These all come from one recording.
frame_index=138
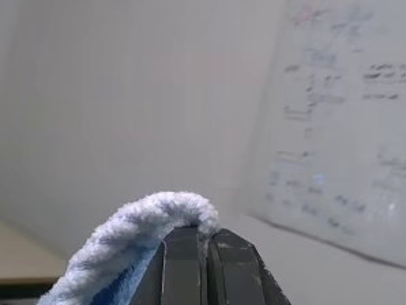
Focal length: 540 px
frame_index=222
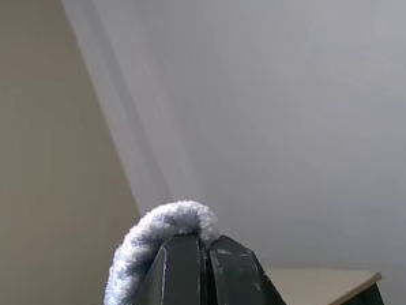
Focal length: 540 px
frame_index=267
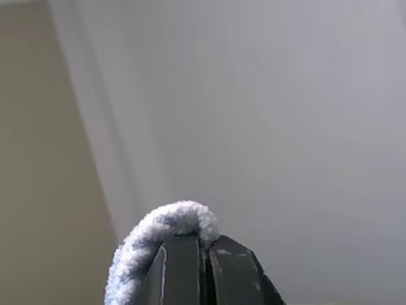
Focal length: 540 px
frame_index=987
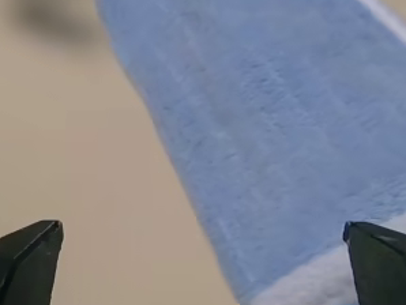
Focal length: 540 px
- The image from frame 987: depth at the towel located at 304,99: 0.20 m
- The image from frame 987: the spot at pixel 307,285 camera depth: 0.16 m
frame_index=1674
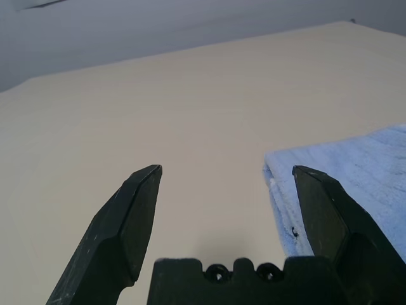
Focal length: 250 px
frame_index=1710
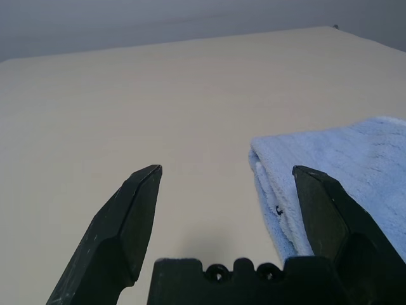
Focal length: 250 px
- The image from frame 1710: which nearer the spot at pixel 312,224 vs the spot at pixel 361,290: the spot at pixel 361,290
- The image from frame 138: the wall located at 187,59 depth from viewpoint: 1.70 m
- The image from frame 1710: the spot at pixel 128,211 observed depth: 0.08 m
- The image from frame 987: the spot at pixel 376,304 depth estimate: 0.11 m
